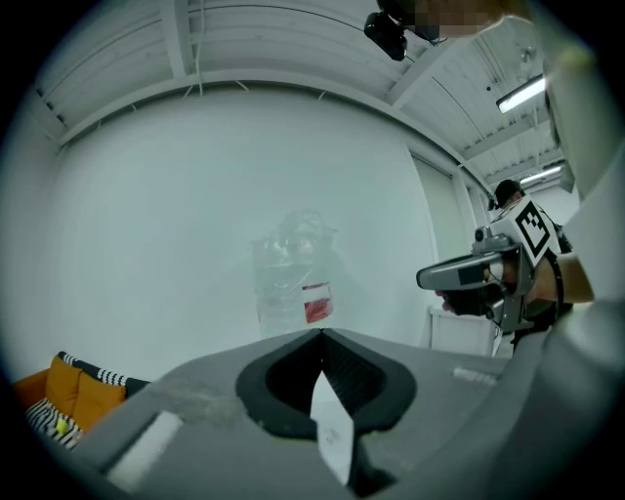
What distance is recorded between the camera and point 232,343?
58.8cm

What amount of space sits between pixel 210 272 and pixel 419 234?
4.796ft

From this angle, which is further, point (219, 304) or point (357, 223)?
point (357, 223)

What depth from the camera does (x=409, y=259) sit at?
99.4cm

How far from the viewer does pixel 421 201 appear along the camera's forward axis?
1.172 metres

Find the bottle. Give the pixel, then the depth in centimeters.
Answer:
(291, 284), 37.3 centimeters

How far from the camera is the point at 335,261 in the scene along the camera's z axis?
0.801 m

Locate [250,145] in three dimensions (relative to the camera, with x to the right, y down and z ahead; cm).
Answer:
(-39.9, -66.1, 75.4)

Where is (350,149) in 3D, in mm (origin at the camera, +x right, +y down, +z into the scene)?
(269, -790, 983)

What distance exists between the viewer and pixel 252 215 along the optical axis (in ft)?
2.320

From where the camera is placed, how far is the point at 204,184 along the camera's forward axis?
25.53 inches

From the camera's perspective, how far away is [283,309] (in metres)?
0.363

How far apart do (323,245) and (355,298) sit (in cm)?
48.3

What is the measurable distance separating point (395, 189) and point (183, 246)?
147.8 cm

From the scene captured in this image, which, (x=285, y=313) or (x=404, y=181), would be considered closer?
(x=285, y=313)

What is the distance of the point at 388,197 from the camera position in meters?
1.019

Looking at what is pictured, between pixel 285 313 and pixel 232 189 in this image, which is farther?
pixel 232 189

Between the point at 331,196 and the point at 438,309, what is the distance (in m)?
1.164
